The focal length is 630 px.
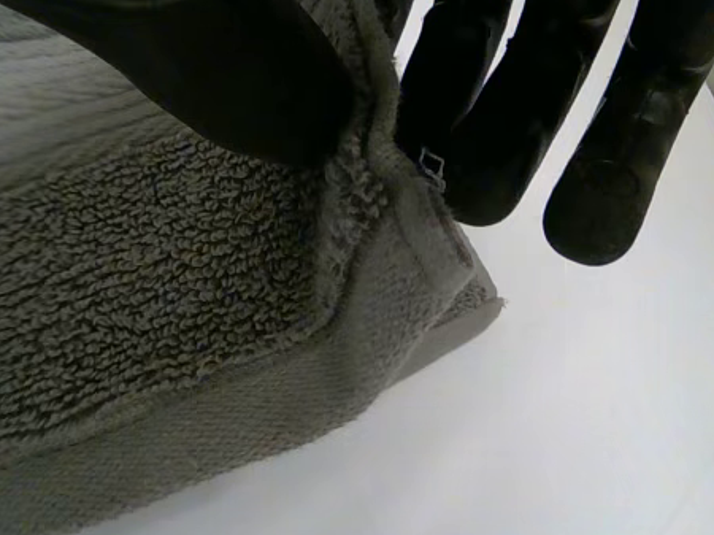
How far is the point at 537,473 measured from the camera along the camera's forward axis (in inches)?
12.50

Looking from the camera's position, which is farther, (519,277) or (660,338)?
(660,338)

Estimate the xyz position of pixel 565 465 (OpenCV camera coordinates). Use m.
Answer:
(0.112, 0.106, 0.328)

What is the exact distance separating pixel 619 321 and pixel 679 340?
6.8 centimetres

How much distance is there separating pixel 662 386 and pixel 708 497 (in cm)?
7.4

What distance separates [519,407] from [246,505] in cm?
15.3

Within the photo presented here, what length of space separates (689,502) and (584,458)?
0.094 m

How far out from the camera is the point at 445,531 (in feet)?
0.932

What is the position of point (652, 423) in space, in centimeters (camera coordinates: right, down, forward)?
(18.3, 9.6, 37.6)

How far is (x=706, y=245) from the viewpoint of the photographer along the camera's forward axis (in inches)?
19.06

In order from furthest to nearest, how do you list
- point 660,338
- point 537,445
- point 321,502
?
point 660,338 > point 537,445 > point 321,502

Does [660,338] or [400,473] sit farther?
[660,338]

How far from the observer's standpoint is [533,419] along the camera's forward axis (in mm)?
326

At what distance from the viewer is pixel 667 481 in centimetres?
36.6

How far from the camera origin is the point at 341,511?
26.4 cm

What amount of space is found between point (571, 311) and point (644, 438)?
0.295 ft

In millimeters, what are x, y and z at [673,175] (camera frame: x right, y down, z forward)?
(257, -75, 490)

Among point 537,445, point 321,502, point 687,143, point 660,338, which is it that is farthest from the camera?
point 687,143

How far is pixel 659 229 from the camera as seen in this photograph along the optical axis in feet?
1.486

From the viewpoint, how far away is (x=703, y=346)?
1.427 ft

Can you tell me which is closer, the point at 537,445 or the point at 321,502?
the point at 321,502

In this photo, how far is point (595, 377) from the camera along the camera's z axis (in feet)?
1.187

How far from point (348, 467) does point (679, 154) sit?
407mm
